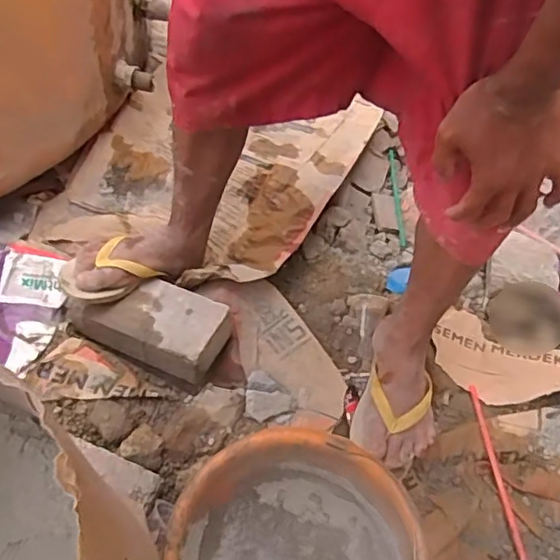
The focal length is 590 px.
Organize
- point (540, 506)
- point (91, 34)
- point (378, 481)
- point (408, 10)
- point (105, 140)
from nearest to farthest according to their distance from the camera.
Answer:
point (408, 10), point (378, 481), point (540, 506), point (91, 34), point (105, 140)

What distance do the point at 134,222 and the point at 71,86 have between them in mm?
228

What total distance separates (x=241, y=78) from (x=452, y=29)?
0.749ft

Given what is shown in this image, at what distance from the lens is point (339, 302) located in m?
0.94

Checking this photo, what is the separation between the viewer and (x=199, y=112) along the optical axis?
66.6 centimetres

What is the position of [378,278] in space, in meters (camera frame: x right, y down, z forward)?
(0.166, -0.002, 0.987)

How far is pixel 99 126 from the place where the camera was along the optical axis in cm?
99.2

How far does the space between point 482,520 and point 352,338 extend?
1.004 ft

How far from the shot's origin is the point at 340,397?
848 millimetres

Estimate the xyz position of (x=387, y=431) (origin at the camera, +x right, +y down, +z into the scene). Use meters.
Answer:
(0.142, 0.201, 0.778)

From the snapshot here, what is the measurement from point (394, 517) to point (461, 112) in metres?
0.39

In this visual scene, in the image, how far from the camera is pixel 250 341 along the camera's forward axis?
88.3 cm

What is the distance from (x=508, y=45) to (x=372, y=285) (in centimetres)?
54.2

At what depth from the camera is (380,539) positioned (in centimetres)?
64.2

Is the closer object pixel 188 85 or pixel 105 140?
pixel 188 85

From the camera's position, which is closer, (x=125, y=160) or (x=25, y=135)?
(x=25, y=135)

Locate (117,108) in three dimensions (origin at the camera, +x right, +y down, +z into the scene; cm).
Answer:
(-28.8, -30.4, 104.1)

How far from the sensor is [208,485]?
0.61 m

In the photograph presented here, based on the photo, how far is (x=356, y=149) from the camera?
107.9 cm

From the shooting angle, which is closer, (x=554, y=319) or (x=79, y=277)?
(x=79, y=277)

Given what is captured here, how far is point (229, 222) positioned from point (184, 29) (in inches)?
16.70

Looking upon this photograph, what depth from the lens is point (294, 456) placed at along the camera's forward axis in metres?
0.63

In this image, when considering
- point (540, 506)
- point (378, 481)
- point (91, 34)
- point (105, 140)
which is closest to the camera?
point (378, 481)
